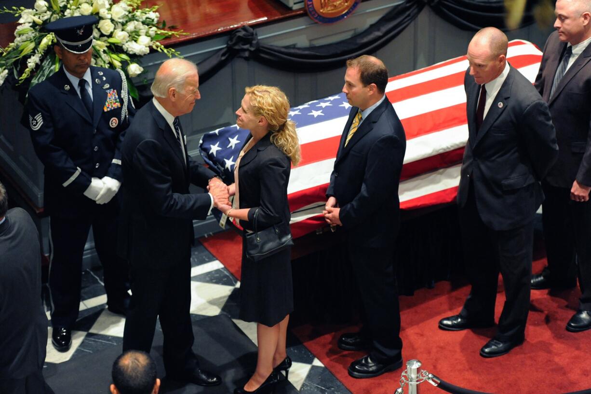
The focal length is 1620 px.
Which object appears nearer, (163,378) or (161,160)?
(161,160)

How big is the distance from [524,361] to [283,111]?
220 centimetres

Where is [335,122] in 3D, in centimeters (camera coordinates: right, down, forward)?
(23, -42, 911)

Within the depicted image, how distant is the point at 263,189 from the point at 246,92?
0.43 m

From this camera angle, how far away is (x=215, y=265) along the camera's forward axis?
10430mm

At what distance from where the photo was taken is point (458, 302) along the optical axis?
9367 millimetres

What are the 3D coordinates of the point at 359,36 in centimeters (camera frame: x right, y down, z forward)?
(47, -116, 1172)

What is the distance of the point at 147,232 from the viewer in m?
7.07

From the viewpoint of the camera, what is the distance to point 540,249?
10.4 metres

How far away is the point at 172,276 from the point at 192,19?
4.04 meters

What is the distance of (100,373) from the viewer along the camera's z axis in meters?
8.13

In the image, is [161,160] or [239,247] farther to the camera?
[239,247]

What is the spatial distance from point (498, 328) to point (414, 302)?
3.14 ft

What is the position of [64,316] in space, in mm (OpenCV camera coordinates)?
(-1280, 663, 8961)

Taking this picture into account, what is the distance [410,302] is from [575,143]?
5.11ft

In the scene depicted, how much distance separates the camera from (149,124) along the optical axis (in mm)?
6777

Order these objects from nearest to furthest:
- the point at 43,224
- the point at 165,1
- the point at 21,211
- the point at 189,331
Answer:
the point at 21,211 < the point at 189,331 < the point at 43,224 < the point at 165,1

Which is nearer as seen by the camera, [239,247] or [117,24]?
[117,24]

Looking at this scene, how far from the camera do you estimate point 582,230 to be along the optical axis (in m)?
8.60

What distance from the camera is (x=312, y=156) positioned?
8578 millimetres

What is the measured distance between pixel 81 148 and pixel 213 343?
50.3 inches

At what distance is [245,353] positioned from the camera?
851 cm

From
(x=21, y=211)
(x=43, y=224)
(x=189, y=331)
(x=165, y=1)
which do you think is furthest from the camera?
(x=165, y=1)
